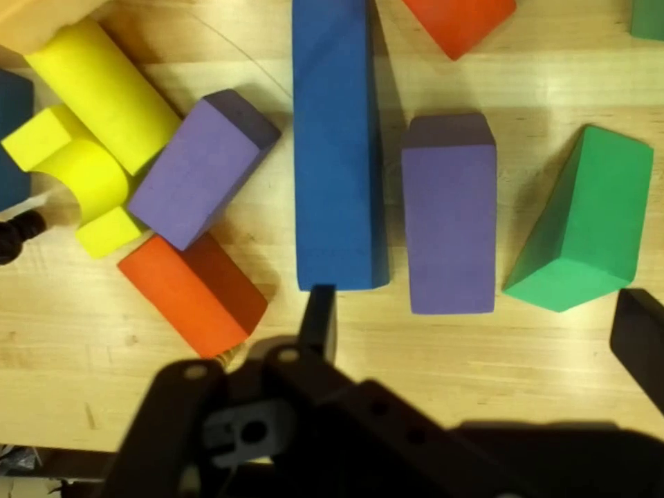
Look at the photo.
Distance, the purple block seen at (449, 147) to the green block seen at (578, 260)?
=> 8.5 centimetres
How far does the green block seen at (578, 260) lie from the point of view of this shot?
=> 23.0 centimetres
Looking at the green block seen at (578, 260), how wide is it?
=> 4.9 centimetres
Could you tell me how long the green block seen at (578, 260) is in the real world?
=> 10.0 centimetres
Checking: how far is the purple block seen at (449, 147) from my camera right now?
=> 19.4 centimetres
